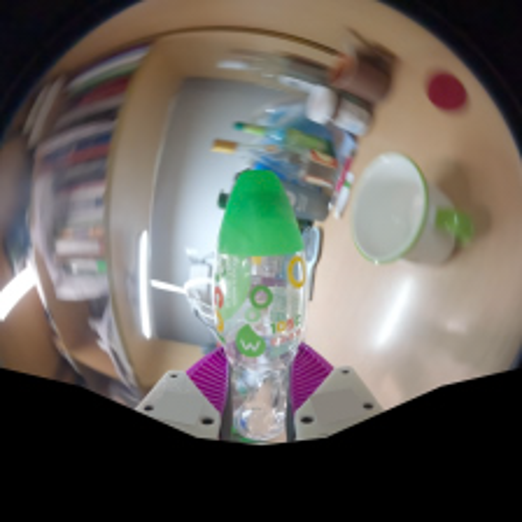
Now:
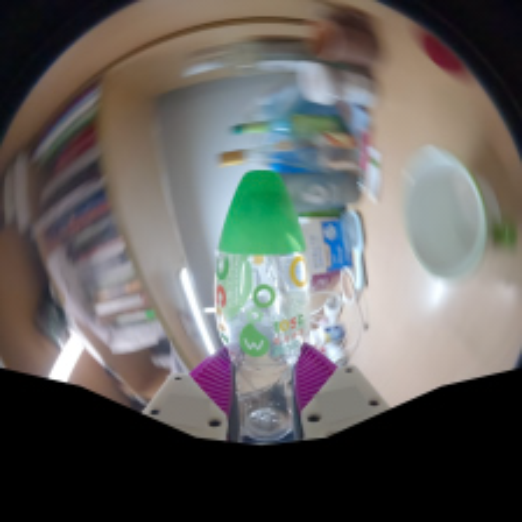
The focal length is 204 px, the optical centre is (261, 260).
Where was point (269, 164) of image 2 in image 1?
[255, 162]
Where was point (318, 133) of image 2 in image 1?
[306, 149]
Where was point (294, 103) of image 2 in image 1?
[296, 118]
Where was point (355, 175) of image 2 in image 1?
[328, 196]
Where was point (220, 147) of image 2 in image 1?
[217, 141]
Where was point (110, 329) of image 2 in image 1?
[61, 271]
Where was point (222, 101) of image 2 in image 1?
[237, 101]
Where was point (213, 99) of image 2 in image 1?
[230, 96]
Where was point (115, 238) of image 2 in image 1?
[99, 181]
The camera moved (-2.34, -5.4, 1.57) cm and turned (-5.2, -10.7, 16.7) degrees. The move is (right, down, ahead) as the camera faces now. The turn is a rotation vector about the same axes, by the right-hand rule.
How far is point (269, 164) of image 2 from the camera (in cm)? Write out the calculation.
Same point in image 1: (255, 162)
Lens distortion: too large to triangulate
Depth by eye: about 36.3 cm
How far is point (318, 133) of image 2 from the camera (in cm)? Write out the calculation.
Same point in image 1: (306, 149)
Lens distortion: too large to triangulate
Depth by eye: about 32.7 cm
